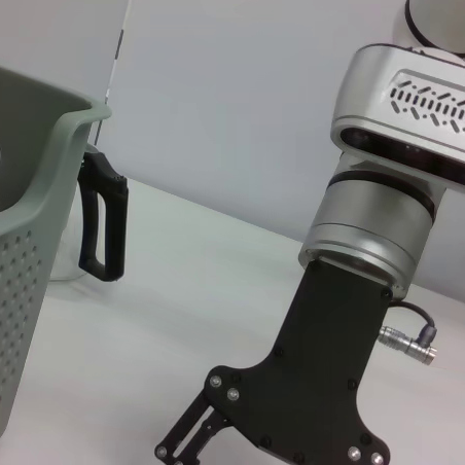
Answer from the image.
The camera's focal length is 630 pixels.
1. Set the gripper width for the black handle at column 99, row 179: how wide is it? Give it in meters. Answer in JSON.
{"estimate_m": 0.038}
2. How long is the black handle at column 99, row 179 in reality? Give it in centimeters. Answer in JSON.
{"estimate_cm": 10.9}
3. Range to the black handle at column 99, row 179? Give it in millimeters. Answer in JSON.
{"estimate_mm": 512}
